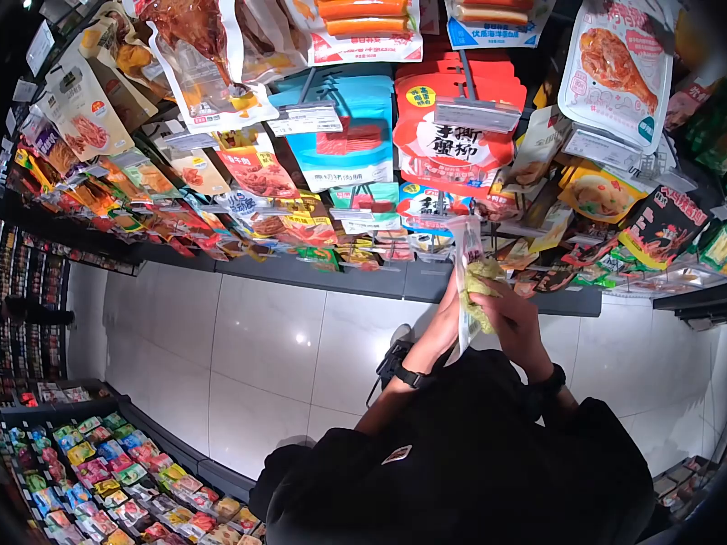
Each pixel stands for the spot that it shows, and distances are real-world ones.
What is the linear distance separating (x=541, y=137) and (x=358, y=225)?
1.868 feet

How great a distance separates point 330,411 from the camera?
1541 millimetres

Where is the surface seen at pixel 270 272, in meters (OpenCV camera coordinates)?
(-0.534, 0.002, 1.543)

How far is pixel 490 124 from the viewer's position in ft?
0.76

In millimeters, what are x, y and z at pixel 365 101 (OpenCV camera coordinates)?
(5, -236, 336)

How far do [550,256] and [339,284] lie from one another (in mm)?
1032

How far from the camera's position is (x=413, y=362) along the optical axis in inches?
16.96

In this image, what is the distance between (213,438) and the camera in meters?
1.61

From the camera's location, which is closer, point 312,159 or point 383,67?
point 383,67

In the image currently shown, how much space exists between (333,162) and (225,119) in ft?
0.73

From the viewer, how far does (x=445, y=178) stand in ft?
1.53

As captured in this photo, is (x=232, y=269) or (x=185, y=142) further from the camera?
(x=232, y=269)

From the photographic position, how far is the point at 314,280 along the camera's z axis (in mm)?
1489

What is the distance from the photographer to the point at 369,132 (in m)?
0.39

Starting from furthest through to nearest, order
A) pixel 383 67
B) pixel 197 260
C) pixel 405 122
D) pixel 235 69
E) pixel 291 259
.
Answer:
pixel 197 260, pixel 291 259, pixel 405 122, pixel 383 67, pixel 235 69

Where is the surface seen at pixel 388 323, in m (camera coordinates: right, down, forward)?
(0.146, 0.297, 1.611)

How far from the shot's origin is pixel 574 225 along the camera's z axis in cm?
62.7

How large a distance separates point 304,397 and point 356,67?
1694 mm

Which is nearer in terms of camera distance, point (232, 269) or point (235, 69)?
point (235, 69)

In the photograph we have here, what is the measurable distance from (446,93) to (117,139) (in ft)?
1.76

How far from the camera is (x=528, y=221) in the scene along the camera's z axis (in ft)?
2.29

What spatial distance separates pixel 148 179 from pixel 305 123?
1.865ft

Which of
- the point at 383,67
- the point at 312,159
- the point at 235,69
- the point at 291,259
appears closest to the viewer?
the point at 235,69
